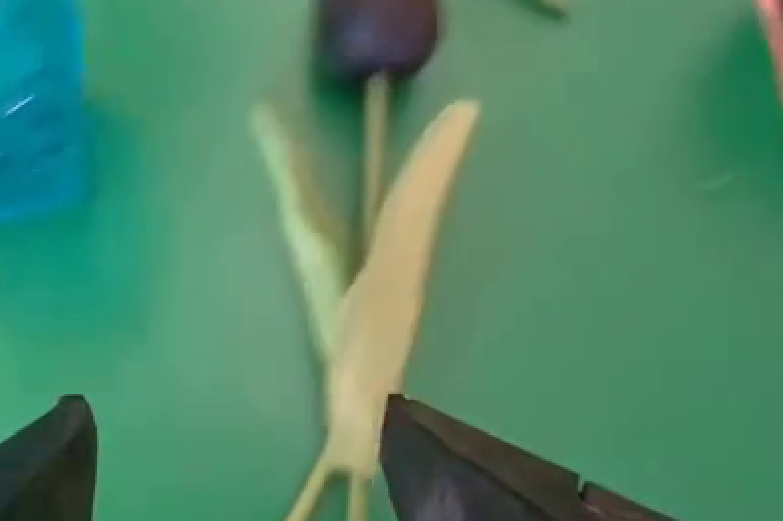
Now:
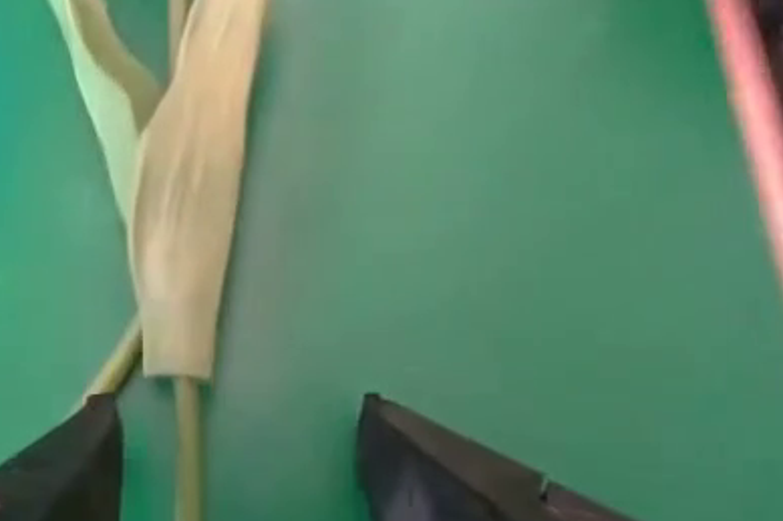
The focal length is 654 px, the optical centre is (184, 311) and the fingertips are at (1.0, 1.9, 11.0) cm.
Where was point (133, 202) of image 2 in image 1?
[338, 343]
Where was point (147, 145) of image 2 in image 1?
[349, 307]
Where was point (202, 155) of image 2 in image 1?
[388, 313]
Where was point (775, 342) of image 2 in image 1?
out of view
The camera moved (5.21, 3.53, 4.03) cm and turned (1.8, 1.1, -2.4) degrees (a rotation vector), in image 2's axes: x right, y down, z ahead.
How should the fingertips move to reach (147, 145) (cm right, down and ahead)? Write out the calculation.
In image 1: (349, 307)
Lens distortion: small
Without the rotation = (349, 307) rotated by (-1.8, -1.1, 2.4) degrees = (335, 334)
Disparity in y = 334 - 145 = 189 px
Pixels from centre = 334 - 311 = 23 px
Depth = (focal length × move down - pixels from centre × move ahead) / disparity = (654 × 3.53 - 23 × 4.03) / 189 = (2308.62 - 92.69) / 189 = 2215.93 / 189 = 11.7 cm
Right of the camera = (x - centre x) × depth / focal length = (147 - 184) × 11.7 / 654 = -0.7 cm
Down from the camera = (y - centre y) × depth / focal length = (145 - 311) × 11.7 / 654 = -3.0 cm
Offset = (right, down, depth) - fingertips = (-0.7, -3.0, 11.7) - (1.0, 1.9, 11.0) = (-1.7, -4.9, 0.7) cm
Between the fingers? no
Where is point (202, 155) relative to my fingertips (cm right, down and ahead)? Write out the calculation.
In image 1: (388, 313)
Lens distortion: small
Without the rotation = (388, 313) rotated by (-1.8, -1.1, 2.4) degrees = (374, 342)
Disparity in y = 342 - 155 = 187 px
Pixels from centre = 342 - 311 = 31 px
Depth = (focal length × move down - pixels from centre × move ahead) / disparity = (654 × 3.53 - 31 × 4.03) / 187 = (2308.62 - 124.93) / 187 = 2183.69 / 187 = 11.7 cm
Right of the camera = (x - centre x) × depth / focal length = (202 - 184) × 11.7 / 654 = 0.3 cm
Down from the camera = (y - centre y) × depth / focal length = (155 - 311) × 11.7 / 654 = -2.8 cm
Offset = (right, down, depth) - fingertips = (0.3, -2.8, 11.7) - (1.0, 1.9, 11.0) = (-0.7, -4.7, 0.7) cm
Between the fingers? no
